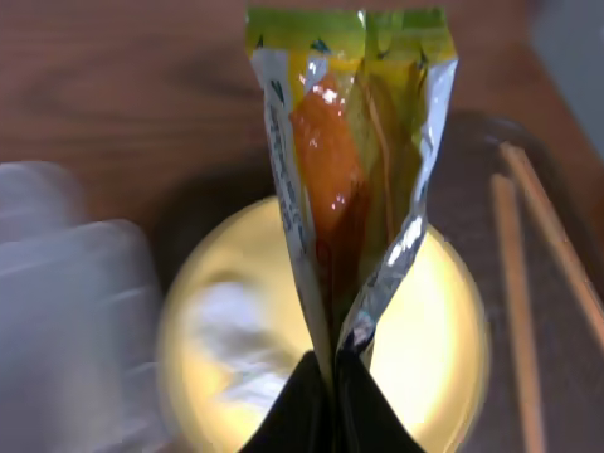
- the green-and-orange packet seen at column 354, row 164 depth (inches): 3.8
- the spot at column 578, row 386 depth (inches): 10.2
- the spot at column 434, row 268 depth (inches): 10.3
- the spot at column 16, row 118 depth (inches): 11.3
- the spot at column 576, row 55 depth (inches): 12.5
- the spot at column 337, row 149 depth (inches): 3.8
